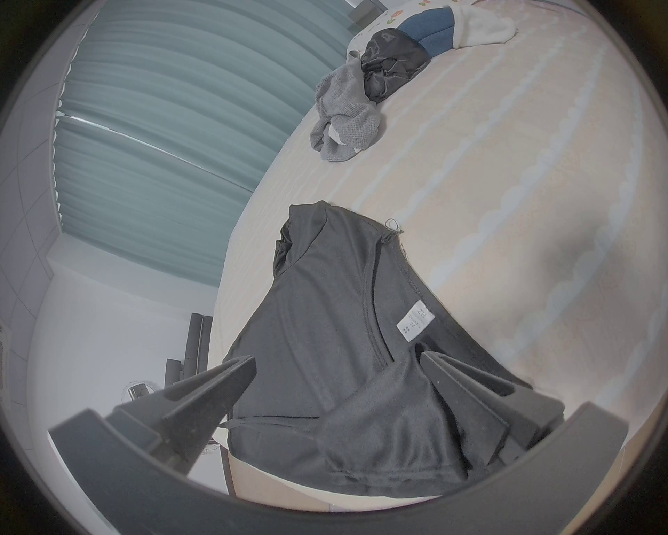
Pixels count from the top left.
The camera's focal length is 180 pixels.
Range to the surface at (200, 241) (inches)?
68.9 in

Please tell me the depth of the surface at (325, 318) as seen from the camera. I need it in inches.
8.8 in

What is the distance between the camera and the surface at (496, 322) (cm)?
9.6 cm

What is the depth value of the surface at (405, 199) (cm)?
18.8 cm

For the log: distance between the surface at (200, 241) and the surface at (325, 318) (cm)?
217.5 cm

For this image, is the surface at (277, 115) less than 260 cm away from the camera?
Yes

